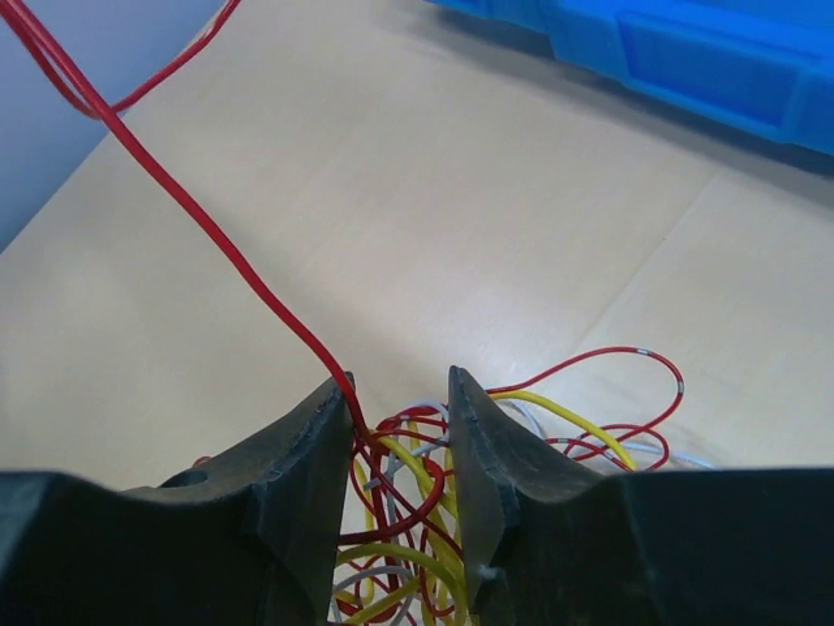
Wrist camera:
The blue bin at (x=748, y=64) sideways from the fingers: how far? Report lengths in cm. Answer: Right 10.9 cm
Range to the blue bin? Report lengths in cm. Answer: 15.9 cm
